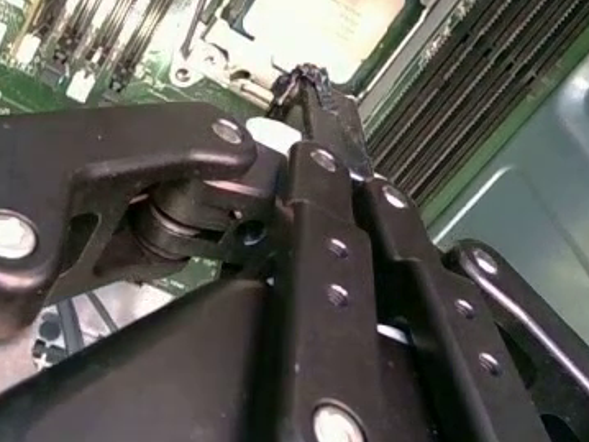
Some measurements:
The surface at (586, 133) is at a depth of 223 millimetres.
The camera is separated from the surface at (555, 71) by 235 millimetres.
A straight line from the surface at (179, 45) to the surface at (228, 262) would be 125 millimetres long.
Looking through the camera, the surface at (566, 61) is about 233 millimetres away.
